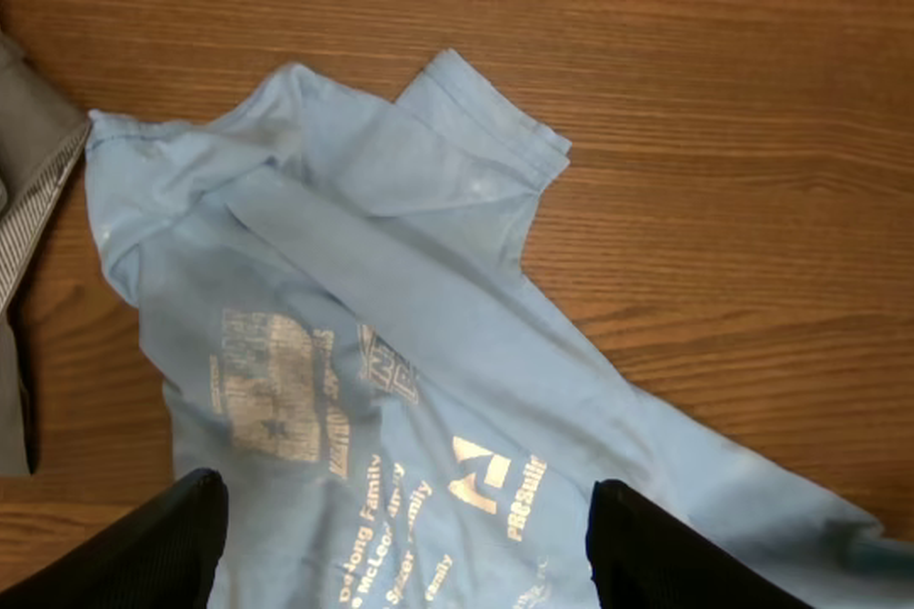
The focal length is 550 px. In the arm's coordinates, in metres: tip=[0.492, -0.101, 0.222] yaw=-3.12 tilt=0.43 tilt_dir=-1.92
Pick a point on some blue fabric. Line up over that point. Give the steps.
Blue fabric: pixel (412, 416)
Spot straight below the gripper: (345, 340)
Error right in the picture ≈ 0.040 m
Error up in the picture ≈ -0.046 m
Picture right, in the arm's axes = (cos(yaw), sin(yaw)) = (cos(-3.12), sin(-3.12)) = (-1.000, -0.022)
Picture up, in the arm's axes = (-sin(yaw), cos(yaw)) = (0.022, -1.000)
Move = error right · picture right + error up · picture up = 0.040 · (-1.000, -0.022) + (-0.046) · (0.022, -1.000) = (-0.041, 0.045) m
Target = tip + move = (0.492, -0.101) + (-0.041, 0.045) = (0.451, -0.056) m
Length of the move = √((-0.041)² + 0.045²) = 0.061 m
Lined up before moving (within 0.02 m)? 0.061 ≥ 0.02, so no
